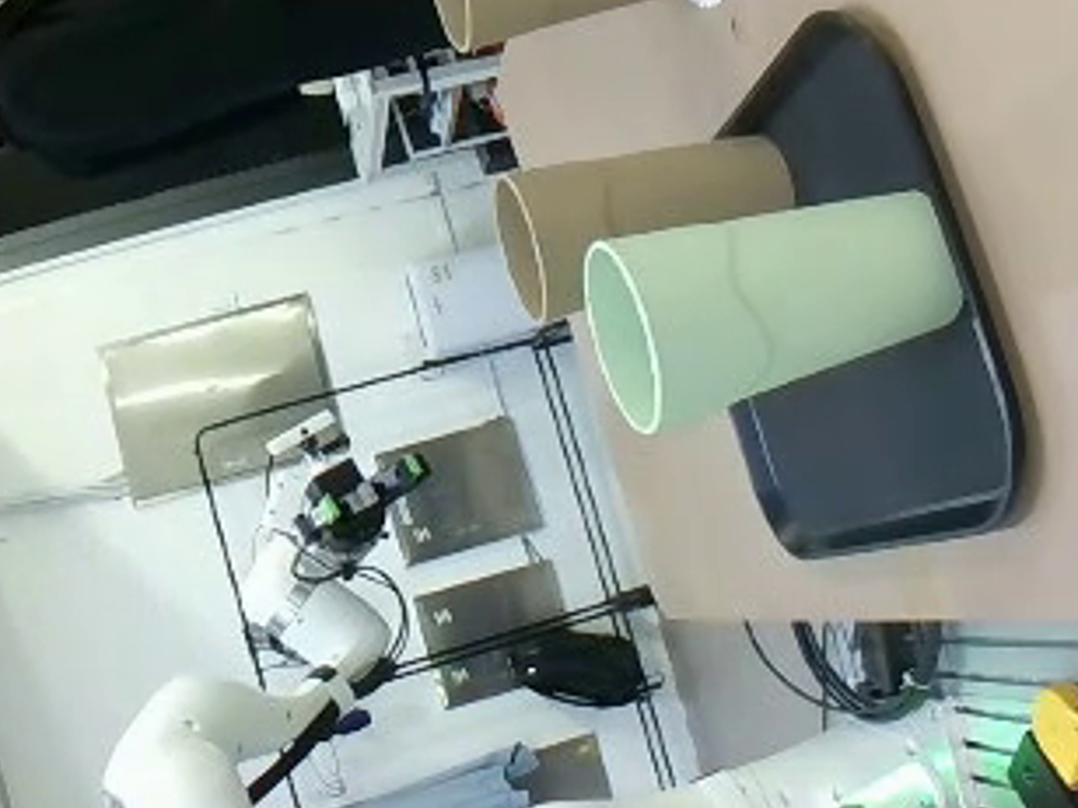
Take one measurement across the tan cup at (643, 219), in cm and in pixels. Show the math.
Physical span ≈ 16.6 cm
Edges: (506, 254), (788, 183)
Span in the image = √((788 - 506)² + (254 - 183)²) = 291 px
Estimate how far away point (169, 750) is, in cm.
110.3
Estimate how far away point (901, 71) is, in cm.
54.1
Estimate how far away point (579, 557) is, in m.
4.24
